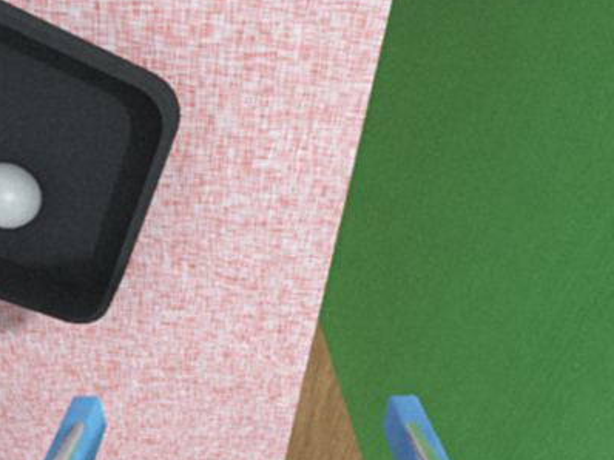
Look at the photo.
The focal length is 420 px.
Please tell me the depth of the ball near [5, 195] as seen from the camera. Somewhere near 26.2 cm.
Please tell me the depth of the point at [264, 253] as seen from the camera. Somewhere near 36.6 cm.
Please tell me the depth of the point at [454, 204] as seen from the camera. Somewhere near 67.1 cm.
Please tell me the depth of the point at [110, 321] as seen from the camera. Somewhere near 36.6 cm.
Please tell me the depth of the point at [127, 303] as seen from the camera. Somewhere near 36.2 cm.
